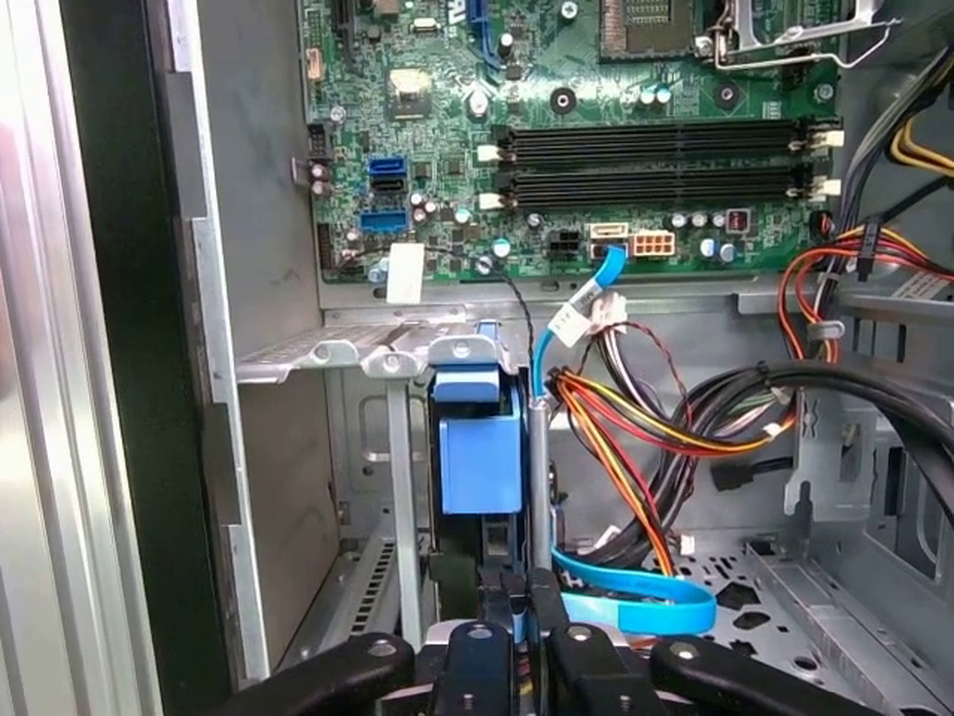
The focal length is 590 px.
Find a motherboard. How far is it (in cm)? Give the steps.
Location: (522, 137)
Edge pixels: (312, 141), (826, 141)
Size in pixels = 826 - 312 = 514 px
Actual size ≈ 22.9 cm
Distance from the camera = focal length * actual size / size in pixels = 590 * 22.9 / 514 = 26.3 cm
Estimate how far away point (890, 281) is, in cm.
24.4
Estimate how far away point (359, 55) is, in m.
0.270
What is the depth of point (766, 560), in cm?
30.8
